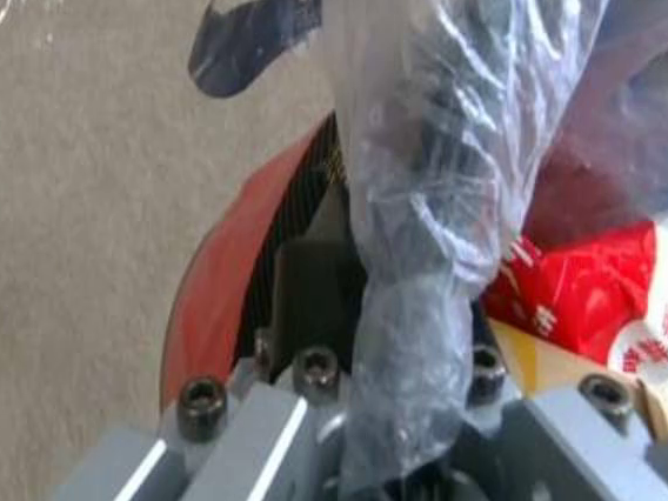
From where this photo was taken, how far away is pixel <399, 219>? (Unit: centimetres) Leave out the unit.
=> 9.1
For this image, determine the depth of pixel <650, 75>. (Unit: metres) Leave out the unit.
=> 0.170
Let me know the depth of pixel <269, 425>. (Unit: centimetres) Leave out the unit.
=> 8.5
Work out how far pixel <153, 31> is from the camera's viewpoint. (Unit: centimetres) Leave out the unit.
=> 55.1
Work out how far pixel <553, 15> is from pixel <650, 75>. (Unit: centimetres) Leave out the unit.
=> 10.0
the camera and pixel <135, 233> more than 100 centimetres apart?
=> no
